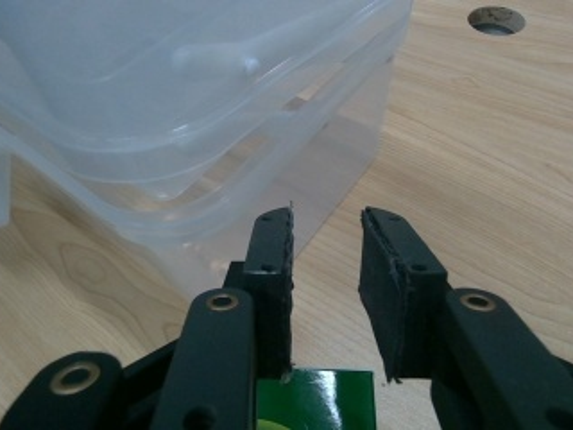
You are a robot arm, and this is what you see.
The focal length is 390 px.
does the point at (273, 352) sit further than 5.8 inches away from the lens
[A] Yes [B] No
[B] No
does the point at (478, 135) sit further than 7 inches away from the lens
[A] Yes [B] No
[A] Yes
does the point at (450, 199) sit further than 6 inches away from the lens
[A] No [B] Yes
[B] Yes
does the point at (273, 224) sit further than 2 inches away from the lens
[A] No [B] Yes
[B] Yes
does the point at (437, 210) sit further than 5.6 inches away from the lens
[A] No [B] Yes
[B] Yes
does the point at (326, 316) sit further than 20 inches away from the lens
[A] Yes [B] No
[B] No
